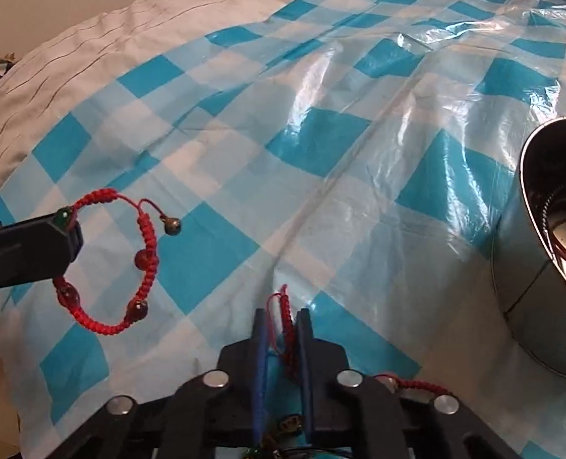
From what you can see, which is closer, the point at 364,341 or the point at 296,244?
the point at 364,341

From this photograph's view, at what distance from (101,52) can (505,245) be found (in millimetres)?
427

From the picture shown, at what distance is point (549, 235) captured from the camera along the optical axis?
9.4 centimetres

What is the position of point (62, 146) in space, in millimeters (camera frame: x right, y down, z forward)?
(-208, -81, 232)

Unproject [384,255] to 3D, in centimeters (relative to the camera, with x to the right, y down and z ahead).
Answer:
(4.5, 1.1, 13.1)

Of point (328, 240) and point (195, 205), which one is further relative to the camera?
point (195, 205)

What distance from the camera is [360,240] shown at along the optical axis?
13.8 centimetres

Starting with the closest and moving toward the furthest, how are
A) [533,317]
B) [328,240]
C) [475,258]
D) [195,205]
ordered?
1. [533,317]
2. [475,258]
3. [328,240]
4. [195,205]

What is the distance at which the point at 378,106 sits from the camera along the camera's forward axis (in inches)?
7.71

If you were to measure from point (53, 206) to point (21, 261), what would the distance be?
0.617 feet

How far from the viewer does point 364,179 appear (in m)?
0.155

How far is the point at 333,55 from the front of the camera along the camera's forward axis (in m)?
0.249

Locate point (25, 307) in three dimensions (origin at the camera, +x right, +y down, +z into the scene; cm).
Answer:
(-19.7, 5.6, 17.0)

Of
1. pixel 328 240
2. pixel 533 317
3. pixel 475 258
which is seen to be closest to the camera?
pixel 533 317

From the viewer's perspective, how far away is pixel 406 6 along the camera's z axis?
31.5 centimetres

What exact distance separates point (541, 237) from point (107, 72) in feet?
1.205

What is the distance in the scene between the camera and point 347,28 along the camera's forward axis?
0.984 feet

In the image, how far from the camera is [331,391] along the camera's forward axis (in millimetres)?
74

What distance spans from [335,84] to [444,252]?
17.0 cm

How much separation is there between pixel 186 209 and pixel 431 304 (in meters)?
0.154

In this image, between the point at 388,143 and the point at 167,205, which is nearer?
the point at 388,143

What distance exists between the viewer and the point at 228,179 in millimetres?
203

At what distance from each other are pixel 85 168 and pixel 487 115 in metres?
0.306
